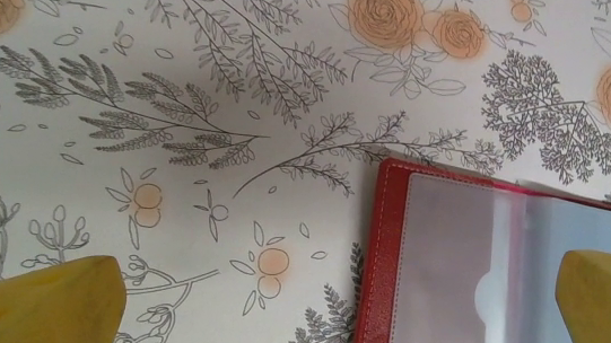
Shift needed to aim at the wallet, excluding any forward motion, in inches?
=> right: 2.1 inches, then down: 3.6 inches
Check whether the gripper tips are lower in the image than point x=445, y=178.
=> yes
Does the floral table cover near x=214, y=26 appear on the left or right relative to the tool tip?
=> left
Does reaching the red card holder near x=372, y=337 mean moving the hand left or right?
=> right
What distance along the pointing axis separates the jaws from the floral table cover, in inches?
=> 5.0 inches
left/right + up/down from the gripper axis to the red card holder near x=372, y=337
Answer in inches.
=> right: 0.6 inches, then down: 3.5 inches
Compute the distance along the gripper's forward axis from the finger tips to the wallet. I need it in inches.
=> 2.7 inches
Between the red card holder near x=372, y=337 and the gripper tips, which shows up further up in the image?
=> the gripper tips
